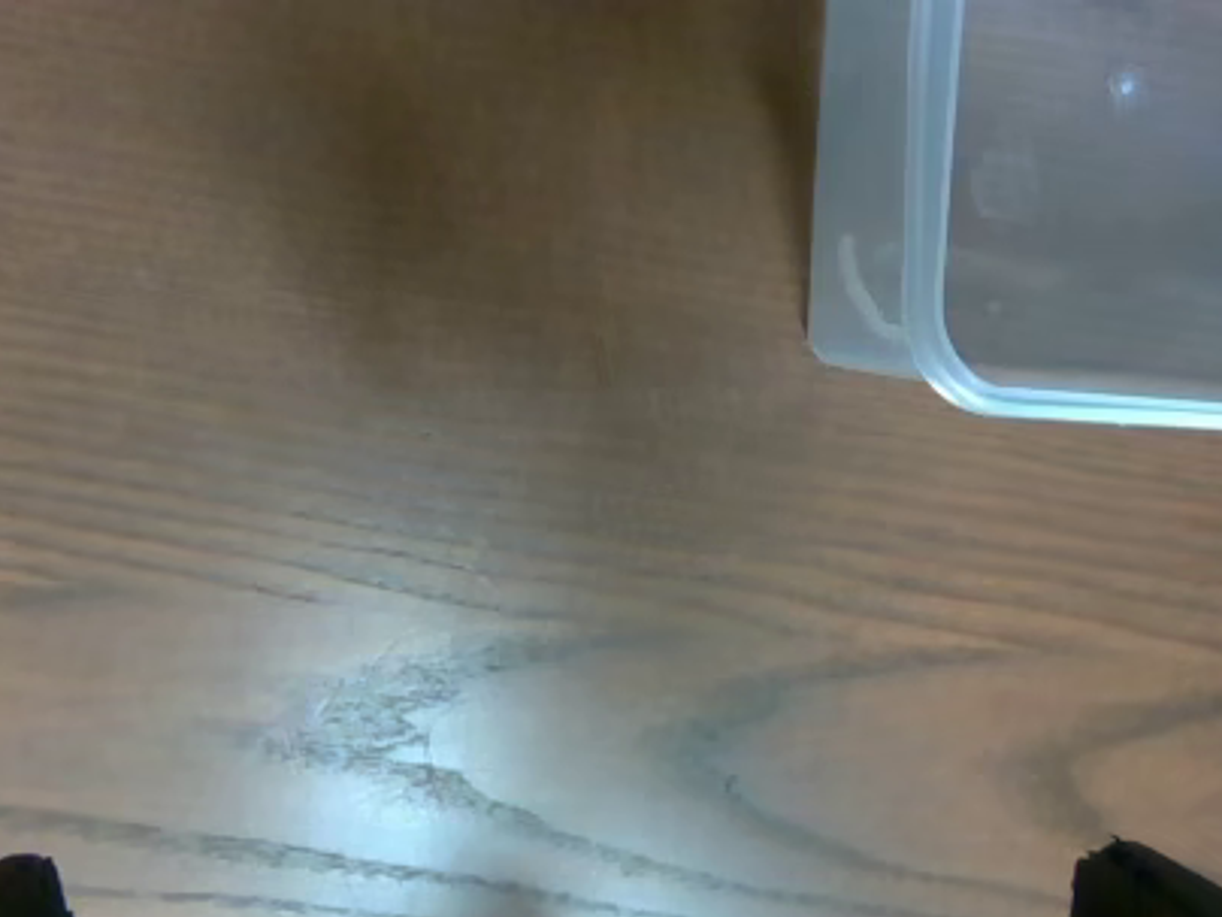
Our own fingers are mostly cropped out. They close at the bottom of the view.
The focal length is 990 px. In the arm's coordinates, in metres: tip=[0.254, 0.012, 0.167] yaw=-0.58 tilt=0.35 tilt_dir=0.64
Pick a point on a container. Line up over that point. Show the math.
Container: pixel (1190, 210)
Where the gripper would land: (518, 587)
Offset right in the picture ≈ 0.189 m
Offset up in the picture ≈ 0.107 m
Picture right, in the arm's axes = (cos(yaw), sin(yaw)) = (cos(-0.58), sin(-0.58)) = (0.836, -0.548)
Picture up, in the arm's axes = (-sin(yaw), cos(yaw)) = (0.548, 0.836)
Move = offset right × picture right + offset up × picture up = 0.189 × (0.836, -0.548) + 0.107 × (0.548, 0.836) = (0.217, -0.014) m
New position = tip + move = (0.254, 0.012) + (0.217, -0.014) = (0.471, -0.002) m
Length of the move = √(0.217² + (-0.014)²) = 0.217 m
Already lined up (within 0.02 m)? 0.217 ≥ 0.02, so no
